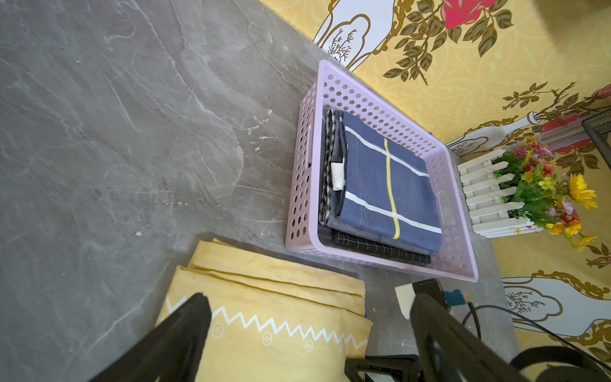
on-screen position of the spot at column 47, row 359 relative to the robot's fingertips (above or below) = below
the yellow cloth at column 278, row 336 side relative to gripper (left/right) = left
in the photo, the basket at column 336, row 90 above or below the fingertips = above
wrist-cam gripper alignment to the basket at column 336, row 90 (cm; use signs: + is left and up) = [-4.7, 6.0]
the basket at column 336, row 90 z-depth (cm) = 34.8
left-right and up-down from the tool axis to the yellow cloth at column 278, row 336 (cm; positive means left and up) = [3.0, -14.4]
